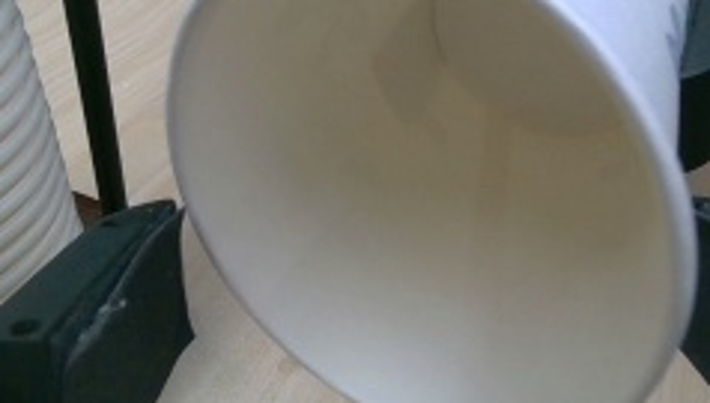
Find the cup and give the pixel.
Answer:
[437, 168]

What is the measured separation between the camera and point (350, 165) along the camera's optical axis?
0.11 m

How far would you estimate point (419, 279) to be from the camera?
10.9cm

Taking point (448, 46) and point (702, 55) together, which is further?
point (448, 46)

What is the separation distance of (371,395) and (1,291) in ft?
0.28

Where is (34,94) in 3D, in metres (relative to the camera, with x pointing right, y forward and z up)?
(-0.066, 0.134, 0.022)

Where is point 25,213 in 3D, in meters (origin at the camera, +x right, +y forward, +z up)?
(-0.068, 0.135, -0.002)

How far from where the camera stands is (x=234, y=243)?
0.10 meters

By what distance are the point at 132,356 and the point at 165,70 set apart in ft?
0.78

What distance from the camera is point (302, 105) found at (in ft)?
0.33

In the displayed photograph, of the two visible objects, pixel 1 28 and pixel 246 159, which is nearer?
pixel 246 159

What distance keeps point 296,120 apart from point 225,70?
1.8 centimetres

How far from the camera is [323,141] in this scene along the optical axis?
0.349 ft

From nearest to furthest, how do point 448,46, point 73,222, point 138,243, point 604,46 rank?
1. point 604,46
2. point 138,243
3. point 448,46
4. point 73,222

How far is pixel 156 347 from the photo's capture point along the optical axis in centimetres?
8.5

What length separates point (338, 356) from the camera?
0.10m

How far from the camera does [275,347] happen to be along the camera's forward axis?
0.609 ft

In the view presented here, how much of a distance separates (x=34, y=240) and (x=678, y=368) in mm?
182
